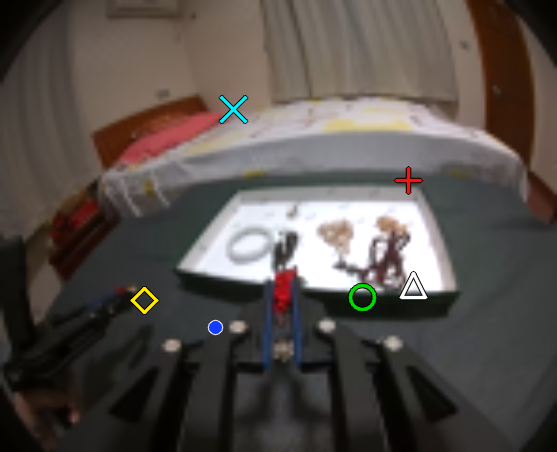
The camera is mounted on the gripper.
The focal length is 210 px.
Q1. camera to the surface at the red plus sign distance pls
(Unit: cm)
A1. 39.7

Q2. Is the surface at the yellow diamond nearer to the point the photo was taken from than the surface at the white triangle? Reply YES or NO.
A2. NO.

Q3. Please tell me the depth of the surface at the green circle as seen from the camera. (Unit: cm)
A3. 16.9

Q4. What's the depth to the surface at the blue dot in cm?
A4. 20.9

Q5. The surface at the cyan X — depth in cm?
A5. 189.6

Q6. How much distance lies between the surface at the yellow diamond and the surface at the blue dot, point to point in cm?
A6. 14.1

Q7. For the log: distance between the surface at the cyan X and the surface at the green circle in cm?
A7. 226.0

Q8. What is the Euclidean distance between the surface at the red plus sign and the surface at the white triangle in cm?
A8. 29.9

